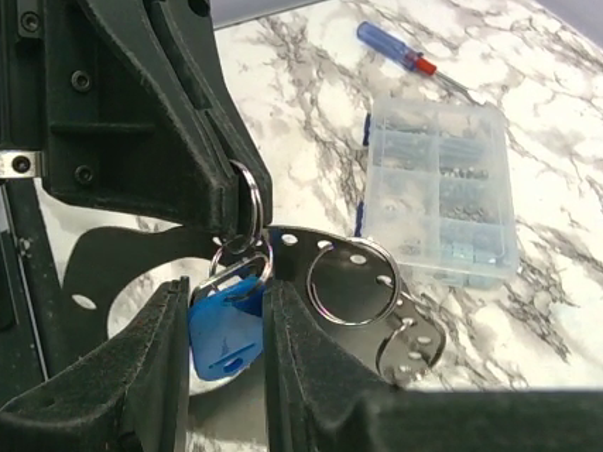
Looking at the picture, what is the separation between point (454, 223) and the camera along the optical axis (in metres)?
0.512

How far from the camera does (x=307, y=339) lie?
0.324 feet

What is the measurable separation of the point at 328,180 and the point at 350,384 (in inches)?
20.24

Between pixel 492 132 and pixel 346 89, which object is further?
pixel 346 89

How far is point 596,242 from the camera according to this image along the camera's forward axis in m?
0.558

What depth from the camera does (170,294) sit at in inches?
4.95

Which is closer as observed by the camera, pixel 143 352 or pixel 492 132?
pixel 143 352

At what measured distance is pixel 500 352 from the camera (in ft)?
1.590

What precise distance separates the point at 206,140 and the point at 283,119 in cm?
50.9

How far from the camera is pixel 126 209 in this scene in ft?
0.515

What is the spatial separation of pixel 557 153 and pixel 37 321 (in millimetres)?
560

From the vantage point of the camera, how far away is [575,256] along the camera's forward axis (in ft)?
1.792

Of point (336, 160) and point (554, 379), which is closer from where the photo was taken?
point (554, 379)

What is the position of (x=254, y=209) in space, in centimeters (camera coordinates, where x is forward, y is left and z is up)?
(13.3, 1.1, 0.4)

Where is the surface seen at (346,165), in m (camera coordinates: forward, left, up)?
(0.599, -0.047, 0.064)

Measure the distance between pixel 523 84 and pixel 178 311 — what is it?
670mm

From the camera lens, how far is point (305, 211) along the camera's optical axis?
0.561 m

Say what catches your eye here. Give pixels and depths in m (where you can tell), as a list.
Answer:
- keyring (247, 187)
- blue-headed key (226, 328): 0.144 m
